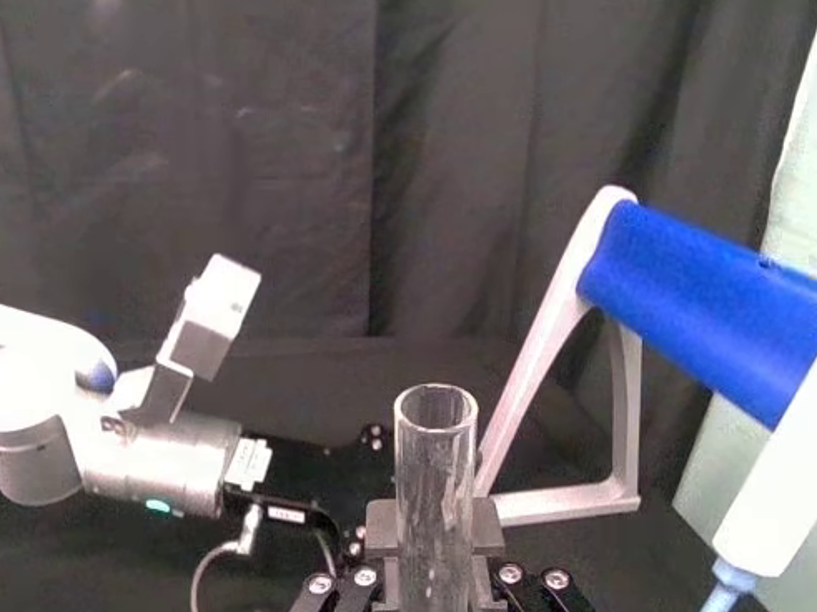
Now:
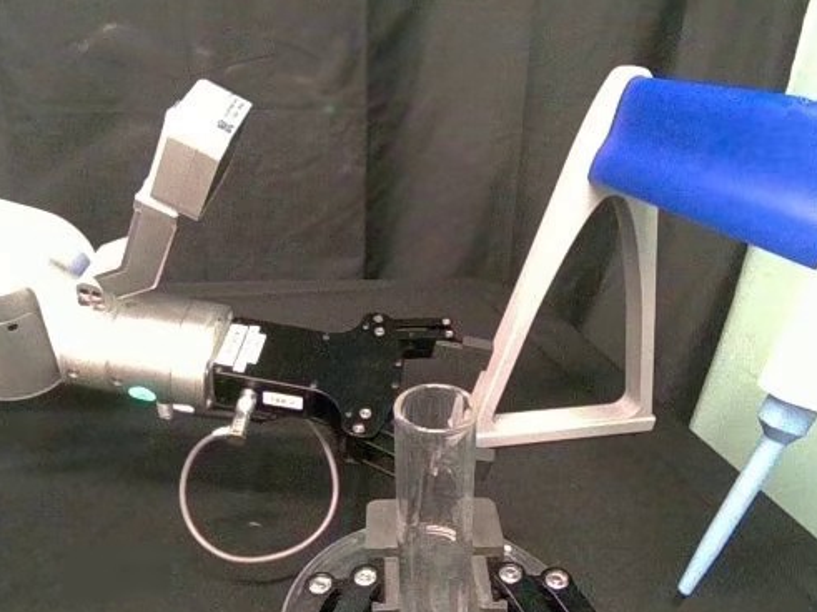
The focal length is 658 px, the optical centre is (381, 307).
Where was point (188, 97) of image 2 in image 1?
[206, 274]
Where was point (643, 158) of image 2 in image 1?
[624, 284]
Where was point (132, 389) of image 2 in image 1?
[148, 502]
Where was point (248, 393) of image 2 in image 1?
[255, 508]
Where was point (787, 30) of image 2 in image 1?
[780, 108]
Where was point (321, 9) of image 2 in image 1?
[330, 87]
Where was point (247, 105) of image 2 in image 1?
[257, 278]
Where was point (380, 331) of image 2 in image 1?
[377, 444]
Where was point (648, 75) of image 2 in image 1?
[632, 199]
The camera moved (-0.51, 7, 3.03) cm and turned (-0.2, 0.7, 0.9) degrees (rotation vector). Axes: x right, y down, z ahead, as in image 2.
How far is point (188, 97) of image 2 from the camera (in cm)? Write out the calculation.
Match in image 1: (206, 274)
Lens distortion: small
Corrected for the turn = (206, 274) rotated by (0.2, -0.7, -0.9) degrees = (197, 274)
Shift in y = 274 − 97 = 177 px
Pixels from centre = 274 − 307 = -33 px
Depth = (focal length × move down − pixels from centre × move ahead) / shift = (658 × 7 − (-33) × 3.03) / 177 = (4606 − (-99.99)) / 177 = 4705.99 / 177 = 26.6 cm
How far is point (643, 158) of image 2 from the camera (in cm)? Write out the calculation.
Match in image 1: (624, 284)
Lens distortion: small
Corrected for the turn = (624, 284) rotated by (0.2, -0.7, -0.9) degrees = (615, 278)
Shift in y = 278 − 158 = 120 px
Pixels from centre = 278 − 307 = -29 px
Depth = (focal length × move down − pixels from centre × move ahead) / shift = (658 × 7 − (-29) × 3.03) / 120 = (4606 − (-87.87)) / 120 = 4693.87 / 120 = 39.1 cm
